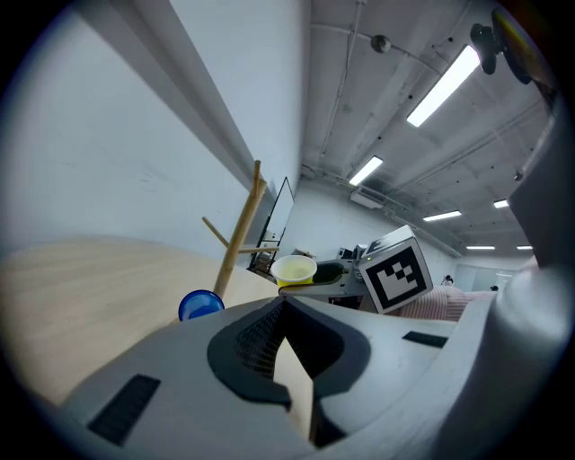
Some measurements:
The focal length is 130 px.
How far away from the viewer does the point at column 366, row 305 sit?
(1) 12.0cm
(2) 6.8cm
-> (1)
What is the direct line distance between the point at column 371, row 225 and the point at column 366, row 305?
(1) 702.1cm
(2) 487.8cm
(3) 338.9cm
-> (2)
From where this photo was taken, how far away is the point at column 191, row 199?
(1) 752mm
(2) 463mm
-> (1)
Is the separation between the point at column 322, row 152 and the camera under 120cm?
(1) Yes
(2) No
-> (2)
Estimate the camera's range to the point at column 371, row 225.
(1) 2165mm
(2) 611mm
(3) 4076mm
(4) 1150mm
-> (3)
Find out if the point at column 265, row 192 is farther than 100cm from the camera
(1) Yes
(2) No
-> (1)
